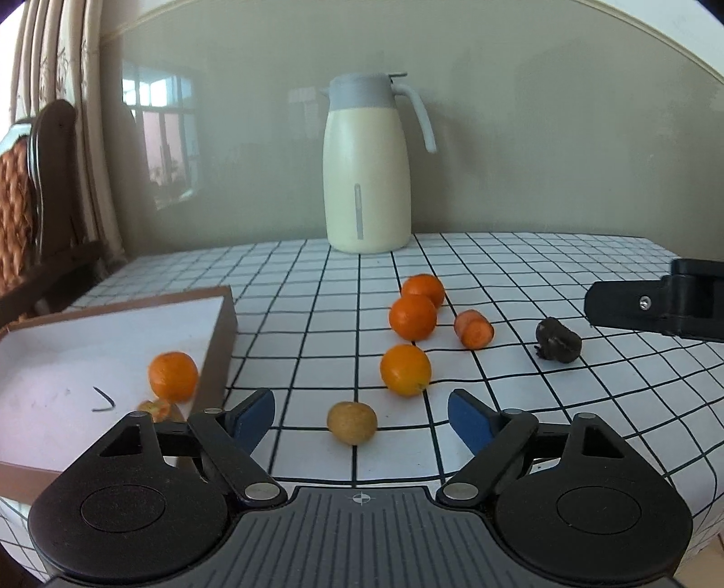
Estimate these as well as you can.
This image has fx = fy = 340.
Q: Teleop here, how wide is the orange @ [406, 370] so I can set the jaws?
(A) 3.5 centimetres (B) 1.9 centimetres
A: (A)
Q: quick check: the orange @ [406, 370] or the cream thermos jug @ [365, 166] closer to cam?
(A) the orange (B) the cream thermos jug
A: (A)
